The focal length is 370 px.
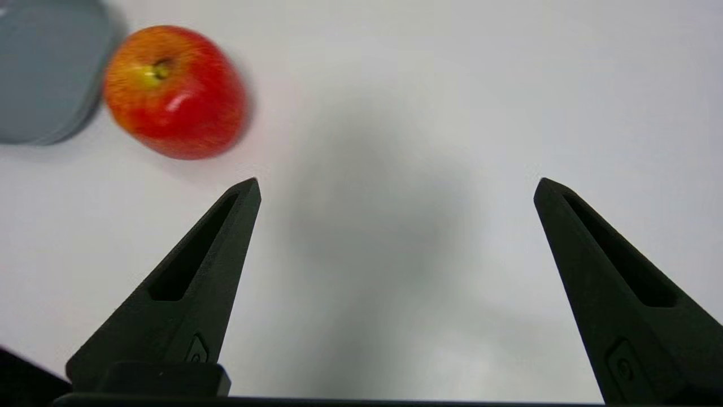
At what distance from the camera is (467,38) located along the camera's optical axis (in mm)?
313

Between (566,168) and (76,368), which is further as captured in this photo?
(566,168)

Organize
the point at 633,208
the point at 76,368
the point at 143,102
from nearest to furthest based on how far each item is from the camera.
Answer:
the point at 76,368
the point at 143,102
the point at 633,208

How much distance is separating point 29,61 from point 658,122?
1.713 feet

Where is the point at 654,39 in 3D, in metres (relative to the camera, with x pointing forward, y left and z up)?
(0.304, -0.245, 0.137)

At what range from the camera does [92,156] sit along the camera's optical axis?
303mm

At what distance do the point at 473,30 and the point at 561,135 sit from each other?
0.118m

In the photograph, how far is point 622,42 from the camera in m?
0.304

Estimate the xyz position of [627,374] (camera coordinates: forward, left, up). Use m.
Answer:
(0.079, -0.058, -0.037)

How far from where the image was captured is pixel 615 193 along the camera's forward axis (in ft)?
0.892

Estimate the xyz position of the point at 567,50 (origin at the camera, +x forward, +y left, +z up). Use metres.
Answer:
(0.305, -0.173, 0.129)

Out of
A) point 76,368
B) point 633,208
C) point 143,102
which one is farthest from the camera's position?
point 633,208

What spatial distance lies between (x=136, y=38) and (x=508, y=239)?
0.963 ft

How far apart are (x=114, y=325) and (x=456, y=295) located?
0.732 feet

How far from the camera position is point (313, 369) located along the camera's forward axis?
0.822 feet

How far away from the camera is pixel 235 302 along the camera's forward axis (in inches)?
10.43

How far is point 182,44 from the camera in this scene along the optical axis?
24.2cm

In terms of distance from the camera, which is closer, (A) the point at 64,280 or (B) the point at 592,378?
(B) the point at 592,378

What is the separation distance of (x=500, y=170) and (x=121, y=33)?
14.06 inches

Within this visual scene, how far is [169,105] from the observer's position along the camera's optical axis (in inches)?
9.23

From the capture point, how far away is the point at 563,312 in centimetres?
25.2

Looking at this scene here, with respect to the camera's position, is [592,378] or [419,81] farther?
[419,81]

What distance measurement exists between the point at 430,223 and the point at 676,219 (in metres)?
0.179
